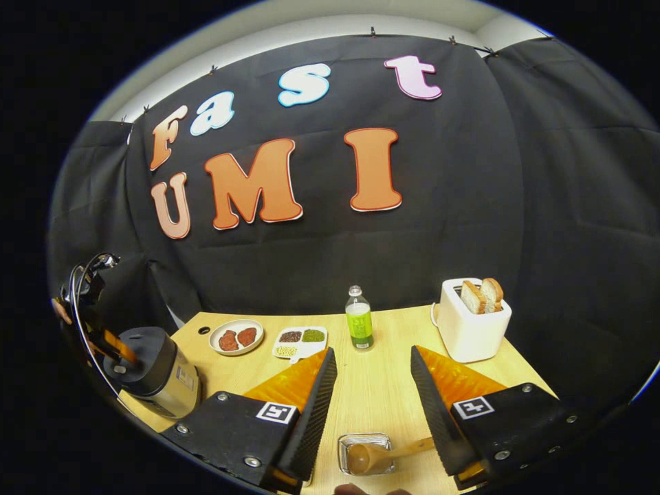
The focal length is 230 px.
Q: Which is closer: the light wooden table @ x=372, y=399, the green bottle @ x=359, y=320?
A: The light wooden table.
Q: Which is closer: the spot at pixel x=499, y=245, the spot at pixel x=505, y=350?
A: The spot at pixel x=505, y=350.
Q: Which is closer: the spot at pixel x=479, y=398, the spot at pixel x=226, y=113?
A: The spot at pixel x=479, y=398.
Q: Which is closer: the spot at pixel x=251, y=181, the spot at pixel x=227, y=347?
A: The spot at pixel x=227, y=347.
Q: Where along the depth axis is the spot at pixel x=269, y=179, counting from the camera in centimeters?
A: 69.4 cm.
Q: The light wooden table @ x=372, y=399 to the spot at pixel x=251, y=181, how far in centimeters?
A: 79.0 cm.
